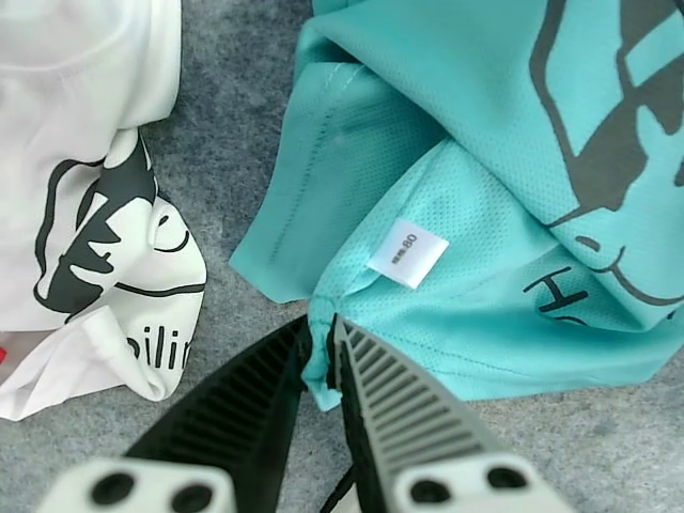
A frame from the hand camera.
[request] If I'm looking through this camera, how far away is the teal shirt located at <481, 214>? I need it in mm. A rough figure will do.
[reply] The teal shirt located at <481, 214> sits about 146 mm away.
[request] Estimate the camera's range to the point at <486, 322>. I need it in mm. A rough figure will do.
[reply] 178 mm, roughly.
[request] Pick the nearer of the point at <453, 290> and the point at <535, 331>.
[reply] The nearer one is the point at <453, 290>.
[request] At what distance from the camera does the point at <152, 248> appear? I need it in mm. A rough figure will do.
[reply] 192 mm, roughly.
